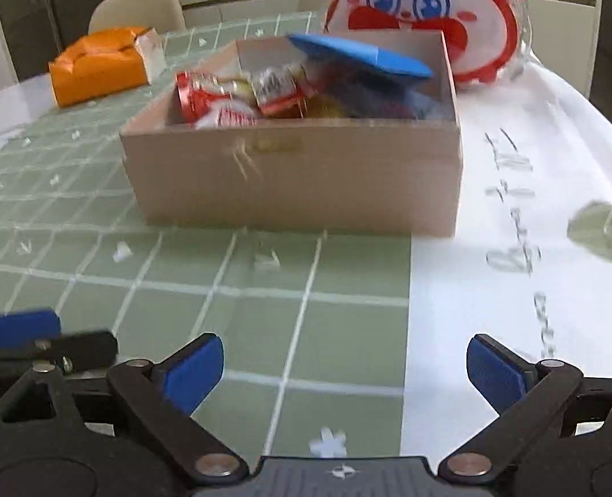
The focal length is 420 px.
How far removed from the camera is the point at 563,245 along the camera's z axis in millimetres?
195

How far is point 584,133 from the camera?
26.8 centimetres

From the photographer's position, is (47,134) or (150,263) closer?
(150,263)

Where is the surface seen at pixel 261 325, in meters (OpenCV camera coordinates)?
(-0.021, 0.035, 0.191)

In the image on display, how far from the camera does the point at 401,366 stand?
0.537 feet

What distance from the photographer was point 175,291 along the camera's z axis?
215 millimetres

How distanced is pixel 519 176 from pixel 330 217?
0.426 ft

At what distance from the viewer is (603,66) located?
1965 millimetres

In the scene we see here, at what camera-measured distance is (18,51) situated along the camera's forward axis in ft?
5.123

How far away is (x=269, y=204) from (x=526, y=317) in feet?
0.475

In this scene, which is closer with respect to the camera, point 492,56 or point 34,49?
point 492,56

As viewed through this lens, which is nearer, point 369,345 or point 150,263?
point 369,345

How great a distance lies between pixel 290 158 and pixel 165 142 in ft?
0.242

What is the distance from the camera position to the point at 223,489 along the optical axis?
52 mm

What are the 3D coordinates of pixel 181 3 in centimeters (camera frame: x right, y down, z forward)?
(-46.1, -86.0, 128.6)

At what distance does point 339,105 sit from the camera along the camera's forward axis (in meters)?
0.262

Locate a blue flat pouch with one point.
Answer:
(367, 60)

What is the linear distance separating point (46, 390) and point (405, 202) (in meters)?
0.181
